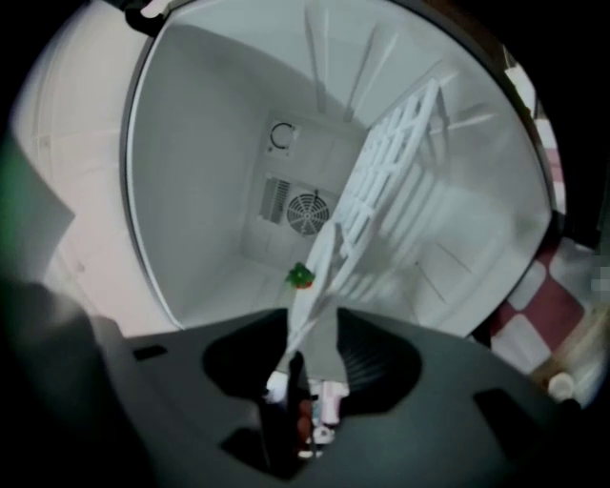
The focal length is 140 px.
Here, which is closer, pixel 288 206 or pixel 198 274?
pixel 198 274

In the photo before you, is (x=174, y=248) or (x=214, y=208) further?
(x=214, y=208)

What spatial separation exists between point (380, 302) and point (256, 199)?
0.388 m

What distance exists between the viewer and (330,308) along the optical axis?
1.033ft

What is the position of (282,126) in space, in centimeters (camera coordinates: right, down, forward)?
(-4.3, -19.9, 20.7)

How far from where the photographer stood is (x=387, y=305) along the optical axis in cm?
30.5

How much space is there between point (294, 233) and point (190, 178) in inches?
8.30

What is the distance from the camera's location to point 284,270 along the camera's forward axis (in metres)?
0.351

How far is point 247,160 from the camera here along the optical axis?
0.726ft

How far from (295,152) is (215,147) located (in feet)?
0.437

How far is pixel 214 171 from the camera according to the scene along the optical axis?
0.161 meters

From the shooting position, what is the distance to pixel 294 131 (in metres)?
0.210

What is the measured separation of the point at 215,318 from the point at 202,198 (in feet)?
0.647

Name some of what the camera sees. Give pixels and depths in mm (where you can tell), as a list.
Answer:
- fan grille (308, 210): 264 mm
- plate (319, 275)

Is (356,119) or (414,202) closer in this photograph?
(356,119)

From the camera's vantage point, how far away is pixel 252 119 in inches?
6.81

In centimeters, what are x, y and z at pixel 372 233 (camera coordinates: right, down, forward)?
(4.5, -0.6, 9.4)

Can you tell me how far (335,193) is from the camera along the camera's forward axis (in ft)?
0.829
